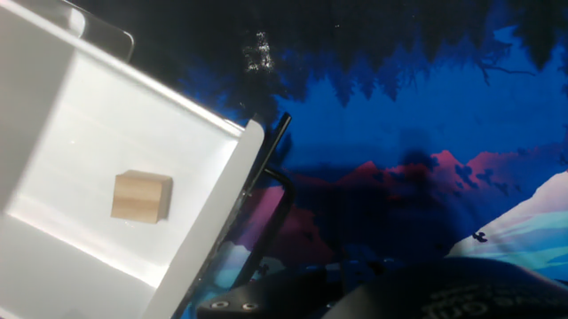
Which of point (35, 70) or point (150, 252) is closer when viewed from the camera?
point (35, 70)

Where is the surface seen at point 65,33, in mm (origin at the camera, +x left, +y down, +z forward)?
(113, -65, 203)

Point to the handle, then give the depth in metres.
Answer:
(276, 191), 0.407 metres

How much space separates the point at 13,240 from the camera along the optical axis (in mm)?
280

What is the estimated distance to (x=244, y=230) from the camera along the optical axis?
41.2 centimetres

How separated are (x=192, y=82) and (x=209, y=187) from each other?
0.137m

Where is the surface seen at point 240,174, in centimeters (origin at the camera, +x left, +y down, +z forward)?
(2.7, 0.7, 21.5)

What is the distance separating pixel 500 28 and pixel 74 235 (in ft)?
1.376

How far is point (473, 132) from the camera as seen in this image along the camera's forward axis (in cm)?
40.4

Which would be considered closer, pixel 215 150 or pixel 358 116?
pixel 215 150

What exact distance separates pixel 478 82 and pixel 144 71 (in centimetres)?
32.7

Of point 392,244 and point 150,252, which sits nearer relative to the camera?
point 150,252

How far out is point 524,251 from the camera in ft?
1.397

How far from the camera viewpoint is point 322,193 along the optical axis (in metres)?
0.408

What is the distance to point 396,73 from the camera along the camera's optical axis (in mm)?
394

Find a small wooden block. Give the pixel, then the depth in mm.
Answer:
[141, 197], 272 mm

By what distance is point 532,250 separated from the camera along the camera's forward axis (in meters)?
0.426

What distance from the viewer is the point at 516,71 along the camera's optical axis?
0.397m

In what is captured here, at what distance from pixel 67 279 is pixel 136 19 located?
0.793ft
